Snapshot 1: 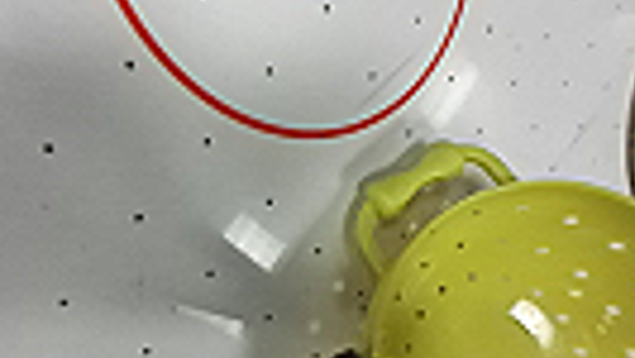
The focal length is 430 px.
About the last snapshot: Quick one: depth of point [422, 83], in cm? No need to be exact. 19cm
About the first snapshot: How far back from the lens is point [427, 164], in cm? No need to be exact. 17cm
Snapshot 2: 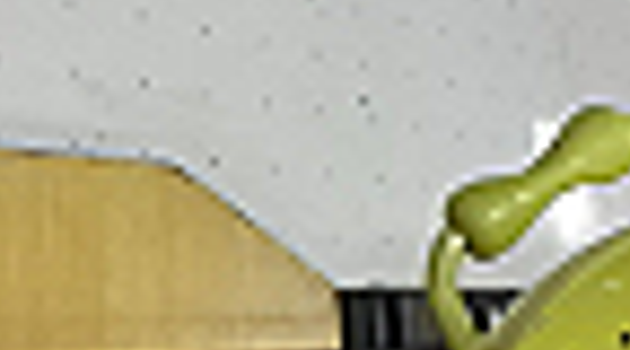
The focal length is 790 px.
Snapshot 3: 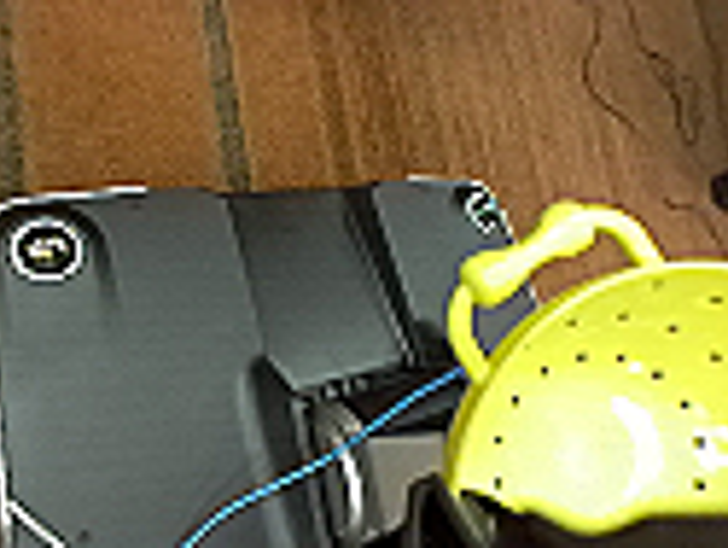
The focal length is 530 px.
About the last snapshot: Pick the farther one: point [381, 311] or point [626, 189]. point [626, 189]
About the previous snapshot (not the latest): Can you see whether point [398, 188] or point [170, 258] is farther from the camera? point [398, 188]
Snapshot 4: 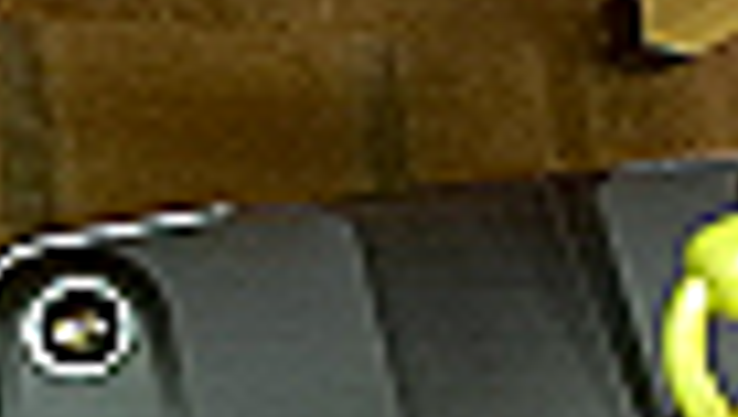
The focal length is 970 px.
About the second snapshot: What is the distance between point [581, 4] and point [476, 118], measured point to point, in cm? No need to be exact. 12cm
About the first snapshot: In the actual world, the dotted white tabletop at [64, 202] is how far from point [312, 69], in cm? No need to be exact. 9cm
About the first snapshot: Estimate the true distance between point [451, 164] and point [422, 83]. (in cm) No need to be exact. 4cm
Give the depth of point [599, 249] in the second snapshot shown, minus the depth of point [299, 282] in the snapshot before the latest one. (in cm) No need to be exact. -44cm
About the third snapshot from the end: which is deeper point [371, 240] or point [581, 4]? point [581, 4]
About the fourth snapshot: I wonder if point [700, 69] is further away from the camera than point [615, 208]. yep
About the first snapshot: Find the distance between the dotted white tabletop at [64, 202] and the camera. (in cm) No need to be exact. 12cm
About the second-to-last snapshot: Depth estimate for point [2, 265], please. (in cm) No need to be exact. 43cm
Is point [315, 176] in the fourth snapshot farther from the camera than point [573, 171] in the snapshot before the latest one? nope
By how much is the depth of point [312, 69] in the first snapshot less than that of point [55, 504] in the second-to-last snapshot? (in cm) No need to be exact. 25cm
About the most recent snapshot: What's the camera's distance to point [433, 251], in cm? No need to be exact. 67cm
